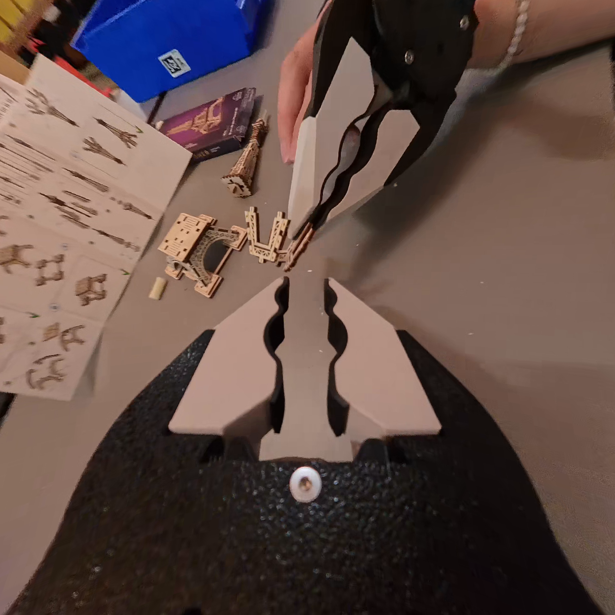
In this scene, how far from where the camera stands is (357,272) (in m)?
0.217

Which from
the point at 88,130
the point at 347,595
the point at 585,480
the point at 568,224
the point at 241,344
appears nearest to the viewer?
the point at 347,595

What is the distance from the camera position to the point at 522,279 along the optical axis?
6.74 inches

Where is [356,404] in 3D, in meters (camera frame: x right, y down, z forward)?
(0.013, 0.026, 0.070)

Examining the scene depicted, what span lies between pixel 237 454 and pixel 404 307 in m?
0.164

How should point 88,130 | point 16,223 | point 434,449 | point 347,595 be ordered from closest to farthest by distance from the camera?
point 347,595, point 434,449, point 16,223, point 88,130

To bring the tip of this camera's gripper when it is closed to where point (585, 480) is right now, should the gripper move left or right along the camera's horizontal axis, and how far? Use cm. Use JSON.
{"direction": "right", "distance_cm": 14.1}

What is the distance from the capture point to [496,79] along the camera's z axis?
229mm

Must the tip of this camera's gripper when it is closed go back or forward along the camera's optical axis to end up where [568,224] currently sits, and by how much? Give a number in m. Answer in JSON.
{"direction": "forward", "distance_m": 0.019}

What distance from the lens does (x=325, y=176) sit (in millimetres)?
147

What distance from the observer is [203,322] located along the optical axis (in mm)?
260

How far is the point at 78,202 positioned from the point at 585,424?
478 mm

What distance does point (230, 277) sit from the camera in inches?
10.51

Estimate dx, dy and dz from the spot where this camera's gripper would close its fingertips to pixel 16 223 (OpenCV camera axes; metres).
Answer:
(-0.303, -0.073, 0.116)

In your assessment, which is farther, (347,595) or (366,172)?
(366,172)

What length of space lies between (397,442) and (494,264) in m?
0.172

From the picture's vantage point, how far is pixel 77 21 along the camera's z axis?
1.335 m

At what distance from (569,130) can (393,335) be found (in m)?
0.237

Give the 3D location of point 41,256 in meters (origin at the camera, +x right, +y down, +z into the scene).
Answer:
(-0.287, -0.055, 0.278)

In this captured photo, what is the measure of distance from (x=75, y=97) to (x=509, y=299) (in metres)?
0.474

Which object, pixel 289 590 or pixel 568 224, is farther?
pixel 568 224

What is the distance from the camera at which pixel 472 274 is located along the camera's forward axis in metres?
0.183

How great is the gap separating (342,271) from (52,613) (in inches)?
8.27

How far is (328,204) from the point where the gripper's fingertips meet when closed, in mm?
51

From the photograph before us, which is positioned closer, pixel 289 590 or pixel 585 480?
pixel 289 590

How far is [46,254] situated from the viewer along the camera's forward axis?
0.281m

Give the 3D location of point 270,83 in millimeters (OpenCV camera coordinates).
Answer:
(-51, -310, 356)
